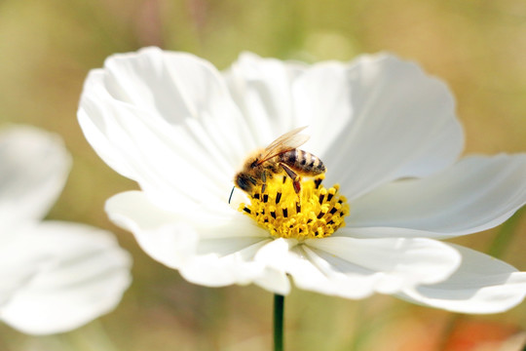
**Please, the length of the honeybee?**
Approximately 0.5 inches.

